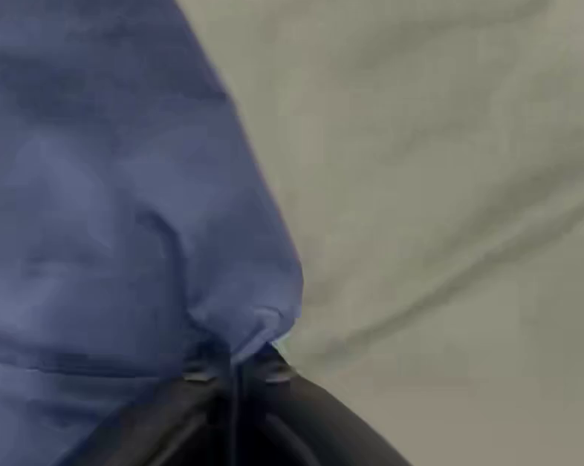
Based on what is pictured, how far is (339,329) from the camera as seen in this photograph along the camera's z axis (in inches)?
4.55

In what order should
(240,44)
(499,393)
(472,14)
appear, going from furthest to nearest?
(472,14), (240,44), (499,393)

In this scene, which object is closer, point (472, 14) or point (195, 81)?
point (195, 81)

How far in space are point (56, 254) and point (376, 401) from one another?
135 mm

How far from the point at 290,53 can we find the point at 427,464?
0.142m

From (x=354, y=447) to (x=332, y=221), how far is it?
2.70 inches

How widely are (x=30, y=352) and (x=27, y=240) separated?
49 mm

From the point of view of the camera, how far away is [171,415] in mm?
122

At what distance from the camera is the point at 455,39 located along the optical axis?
0.534 ft

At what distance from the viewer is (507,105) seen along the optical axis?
15.4cm

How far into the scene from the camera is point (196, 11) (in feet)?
0.478

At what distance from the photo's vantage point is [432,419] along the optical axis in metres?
0.111

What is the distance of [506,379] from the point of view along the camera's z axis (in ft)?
0.387

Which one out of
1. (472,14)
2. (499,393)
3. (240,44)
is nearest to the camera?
(499,393)

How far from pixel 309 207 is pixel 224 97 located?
0.048m

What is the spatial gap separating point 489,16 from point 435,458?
0.186 meters

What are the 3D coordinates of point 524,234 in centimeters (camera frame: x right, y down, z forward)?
(8.1, 0.3, 13.6)

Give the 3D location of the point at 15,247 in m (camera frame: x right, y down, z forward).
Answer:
(-0.118, 0.010, 0.157)

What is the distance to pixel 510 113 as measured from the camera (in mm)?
153

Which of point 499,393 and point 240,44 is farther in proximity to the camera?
point 240,44

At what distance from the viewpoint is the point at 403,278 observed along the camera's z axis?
4.86 inches

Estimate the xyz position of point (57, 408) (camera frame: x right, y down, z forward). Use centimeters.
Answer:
(-9.3, 7.7, 14.9)

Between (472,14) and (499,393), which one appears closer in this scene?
(499,393)
